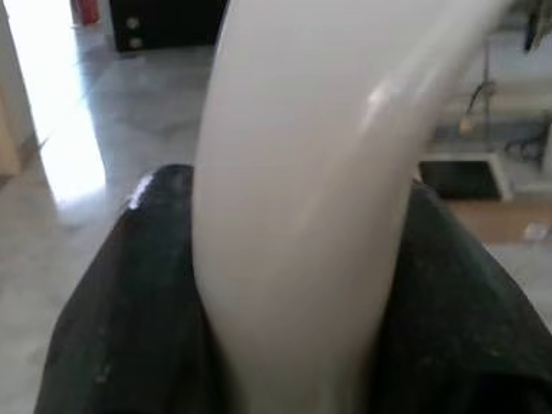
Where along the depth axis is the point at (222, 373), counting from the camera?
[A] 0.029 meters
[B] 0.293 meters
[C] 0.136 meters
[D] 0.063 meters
D

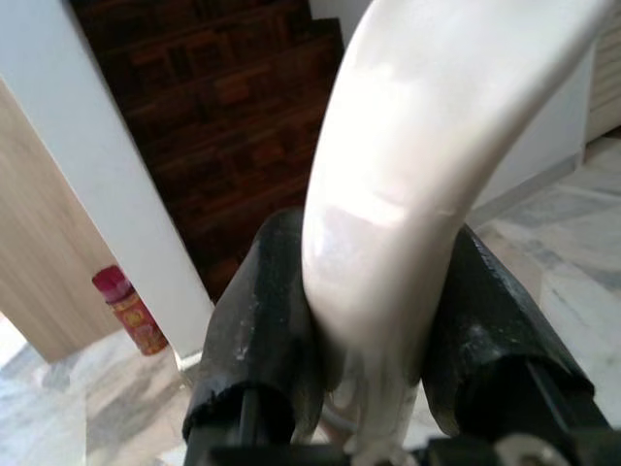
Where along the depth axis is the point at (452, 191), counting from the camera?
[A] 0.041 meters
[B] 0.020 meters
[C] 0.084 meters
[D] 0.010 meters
C

